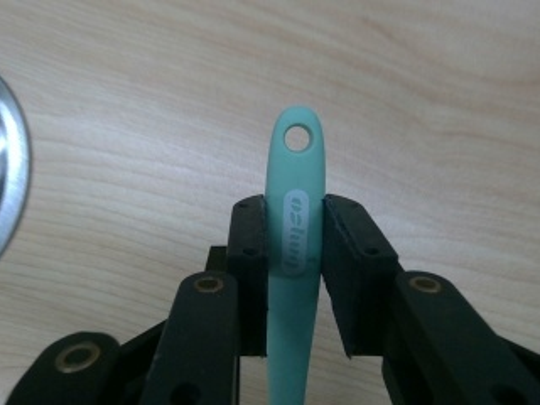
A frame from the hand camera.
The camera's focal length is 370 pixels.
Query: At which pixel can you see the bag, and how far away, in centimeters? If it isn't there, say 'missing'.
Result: missing
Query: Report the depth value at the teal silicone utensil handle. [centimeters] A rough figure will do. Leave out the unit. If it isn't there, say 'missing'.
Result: 10
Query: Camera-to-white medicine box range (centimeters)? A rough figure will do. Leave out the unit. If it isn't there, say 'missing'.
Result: missing
